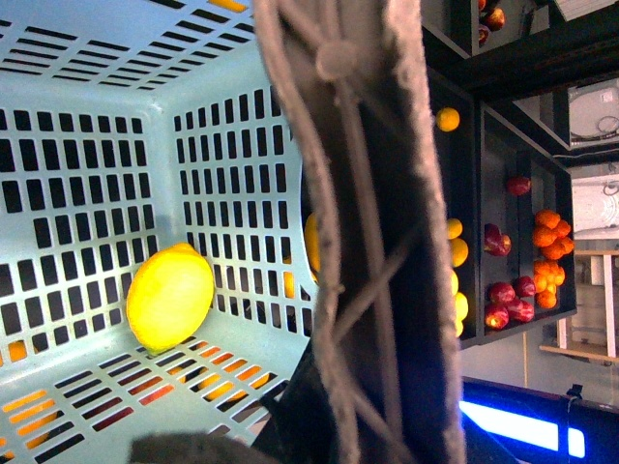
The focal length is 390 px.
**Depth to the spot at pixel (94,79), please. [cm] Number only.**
26.6

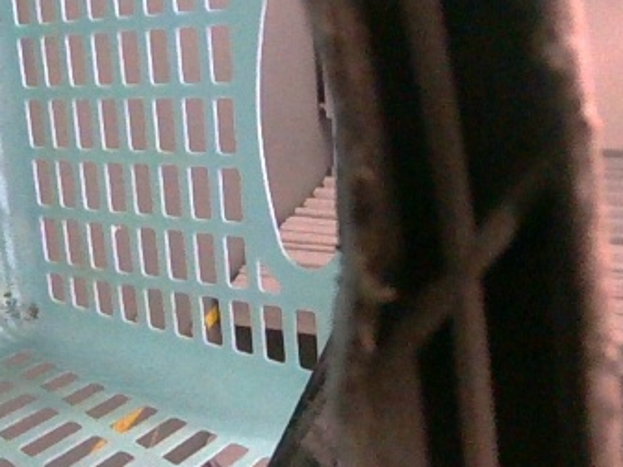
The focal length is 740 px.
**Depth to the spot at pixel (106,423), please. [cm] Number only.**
28.6

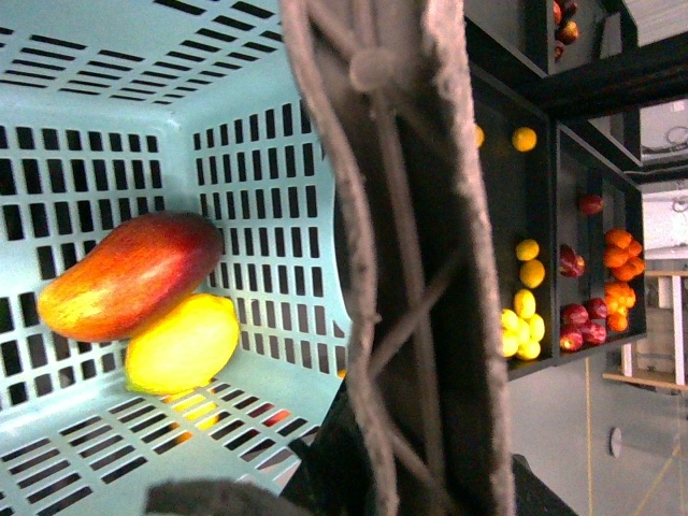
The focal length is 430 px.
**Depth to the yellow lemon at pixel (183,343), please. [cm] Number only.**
29.2

